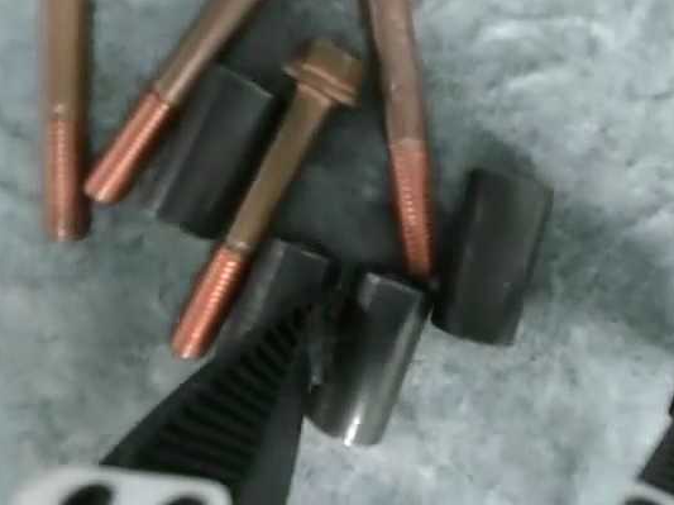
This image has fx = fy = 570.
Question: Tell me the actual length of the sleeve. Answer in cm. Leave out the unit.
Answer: 3.4

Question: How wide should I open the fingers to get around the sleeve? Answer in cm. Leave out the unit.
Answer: 1.5

